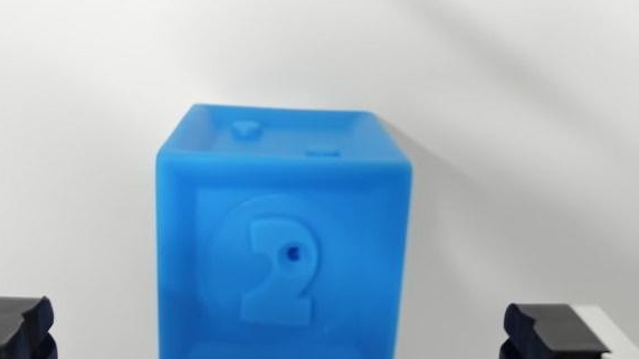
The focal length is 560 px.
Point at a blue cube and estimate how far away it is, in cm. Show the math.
Pixel: (283, 204)
Edges: (158, 239), (404, 248)
Span in pixels = sqrt((404 - 158)^2 + (248 - 239)^2) = 246 px
Physical span ≈ 5.2 cm
Depth = focal length * physical span / span in pixels = 560 * 5.2 / 246 = 11.8 cm
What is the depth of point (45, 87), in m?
0.164
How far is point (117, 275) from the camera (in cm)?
18.1
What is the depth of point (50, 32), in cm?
16.0
